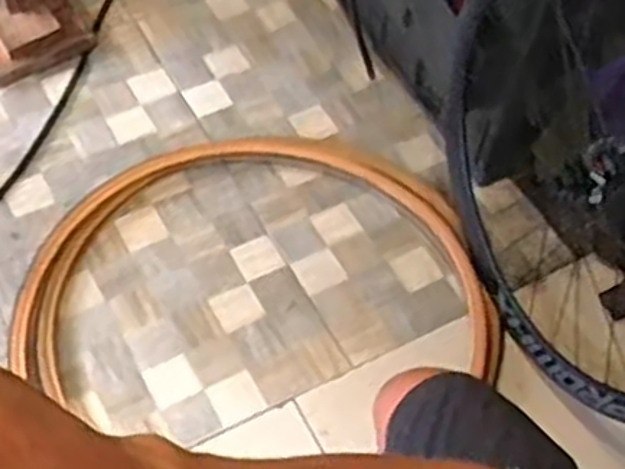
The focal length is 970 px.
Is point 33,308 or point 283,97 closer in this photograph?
point 33,308

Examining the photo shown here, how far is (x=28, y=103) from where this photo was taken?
1602 millimetres

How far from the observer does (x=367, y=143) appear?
5.338 ft

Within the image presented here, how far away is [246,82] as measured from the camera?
163.4cm

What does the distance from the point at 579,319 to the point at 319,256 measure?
1.279 feet

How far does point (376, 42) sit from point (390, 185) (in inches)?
11.45

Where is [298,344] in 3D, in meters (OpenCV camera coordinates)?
(-0.019, 0.156, 1.375)

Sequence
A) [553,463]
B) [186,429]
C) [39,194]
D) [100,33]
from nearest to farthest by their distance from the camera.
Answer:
1. [553,463]
2. [186,429]
3. [39,194]
4. [100,33]

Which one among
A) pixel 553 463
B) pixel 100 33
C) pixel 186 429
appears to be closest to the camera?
pixel 553 463

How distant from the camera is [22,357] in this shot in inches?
52.59

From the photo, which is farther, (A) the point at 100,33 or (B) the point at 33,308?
(A) the point at 100,33

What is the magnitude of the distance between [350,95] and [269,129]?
15.5cm

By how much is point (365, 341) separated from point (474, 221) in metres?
0.26

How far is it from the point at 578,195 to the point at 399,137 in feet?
1.73

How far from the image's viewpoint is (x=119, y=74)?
1653mm

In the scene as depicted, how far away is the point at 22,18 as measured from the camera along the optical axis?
1661mm

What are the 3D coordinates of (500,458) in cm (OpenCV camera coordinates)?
(15.4, 18.3, 78.1)

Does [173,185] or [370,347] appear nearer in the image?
[370,347]

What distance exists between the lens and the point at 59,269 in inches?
56.33

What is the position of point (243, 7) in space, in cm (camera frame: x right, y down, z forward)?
(-12.3, -40.7, 176.0)

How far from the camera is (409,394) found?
81.0 centimetres

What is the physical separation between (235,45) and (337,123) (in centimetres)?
23.9

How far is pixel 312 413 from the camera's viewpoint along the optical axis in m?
1.31
